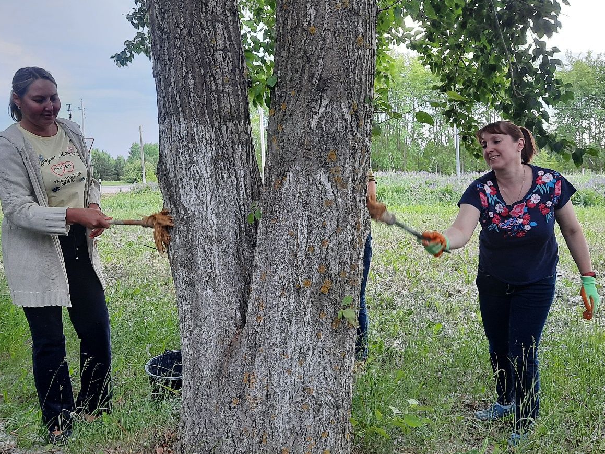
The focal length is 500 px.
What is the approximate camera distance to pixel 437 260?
7056 millimetres

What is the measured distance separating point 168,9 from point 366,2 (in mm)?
838

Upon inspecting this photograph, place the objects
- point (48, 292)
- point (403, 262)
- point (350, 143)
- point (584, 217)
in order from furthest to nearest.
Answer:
point (584, 217) > point (403, 262) > point (48, 292) > point (350, 143)

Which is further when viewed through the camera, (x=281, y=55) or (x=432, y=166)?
(x=432, y=166)

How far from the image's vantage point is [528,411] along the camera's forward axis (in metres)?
2.63

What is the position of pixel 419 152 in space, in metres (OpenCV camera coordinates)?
(11.05, -7.01, 47.65)

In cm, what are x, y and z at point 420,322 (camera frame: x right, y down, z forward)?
(99, 80, 425)

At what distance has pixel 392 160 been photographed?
46.1m

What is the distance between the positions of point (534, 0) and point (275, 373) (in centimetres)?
215

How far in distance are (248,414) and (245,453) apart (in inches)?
6.9

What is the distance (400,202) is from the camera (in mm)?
15942

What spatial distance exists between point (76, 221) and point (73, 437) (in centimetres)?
106

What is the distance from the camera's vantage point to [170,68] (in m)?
2.17

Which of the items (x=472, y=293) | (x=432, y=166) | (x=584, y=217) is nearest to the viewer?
(x=472, y=293)

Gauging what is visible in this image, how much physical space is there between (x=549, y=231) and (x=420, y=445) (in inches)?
48.3

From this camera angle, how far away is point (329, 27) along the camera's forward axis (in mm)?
1938

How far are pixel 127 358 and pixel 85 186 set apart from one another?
1412 millimetres

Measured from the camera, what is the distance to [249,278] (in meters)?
2.25

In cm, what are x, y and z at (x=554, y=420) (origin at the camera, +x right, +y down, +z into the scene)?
(128, 98, 256)

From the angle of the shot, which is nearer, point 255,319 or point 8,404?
point 255,319

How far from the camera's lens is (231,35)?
7.27 feet

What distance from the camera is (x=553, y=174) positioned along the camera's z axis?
99.6 inches

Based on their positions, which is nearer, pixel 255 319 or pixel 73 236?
pixel 255 319
